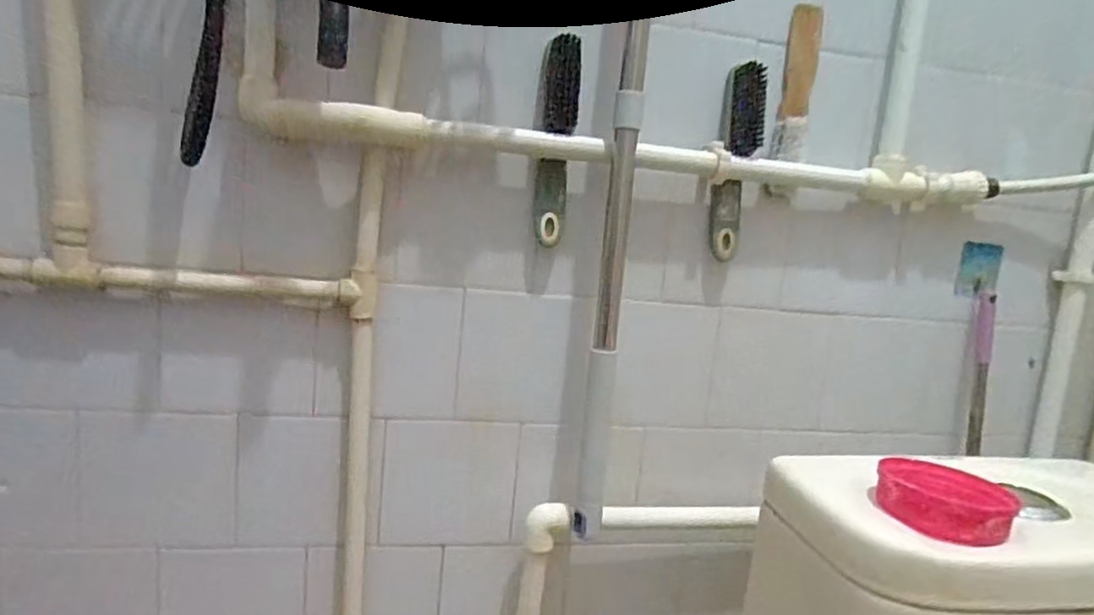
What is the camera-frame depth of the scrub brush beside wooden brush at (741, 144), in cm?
72.0
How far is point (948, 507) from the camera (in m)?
0.49
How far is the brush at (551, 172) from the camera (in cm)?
68.0
